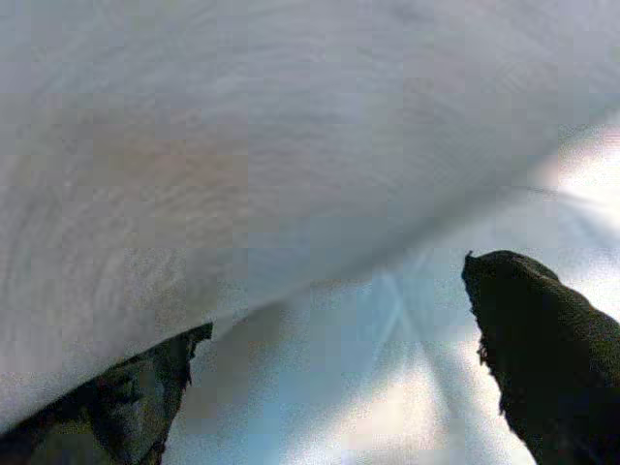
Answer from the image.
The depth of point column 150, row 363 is 6.8cm.
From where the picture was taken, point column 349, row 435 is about 16.1cm away.
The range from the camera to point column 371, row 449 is 15.8cm.
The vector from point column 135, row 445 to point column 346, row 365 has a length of 12.1cm.
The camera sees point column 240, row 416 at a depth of 16.4cm.
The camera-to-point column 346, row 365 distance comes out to 17.6cm.
